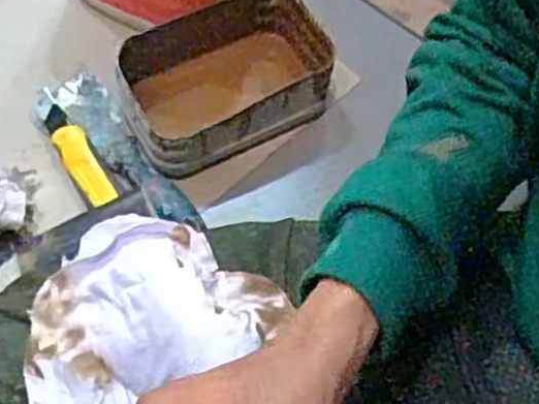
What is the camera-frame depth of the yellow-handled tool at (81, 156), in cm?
65.9
